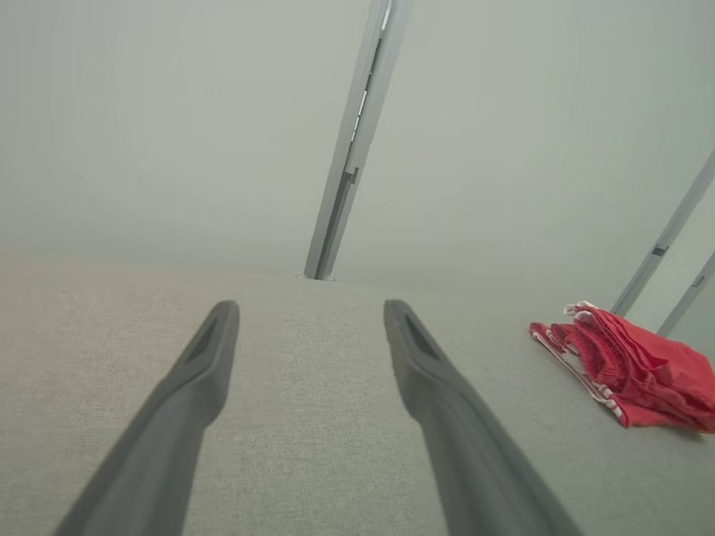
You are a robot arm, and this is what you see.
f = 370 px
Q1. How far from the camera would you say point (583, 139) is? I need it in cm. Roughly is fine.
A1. Approx. 89 centimeters.

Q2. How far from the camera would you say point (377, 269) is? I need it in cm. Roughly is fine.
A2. Approx. 88 centimeters.

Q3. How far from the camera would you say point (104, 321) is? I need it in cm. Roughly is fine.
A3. Approx. 32 centimeters.

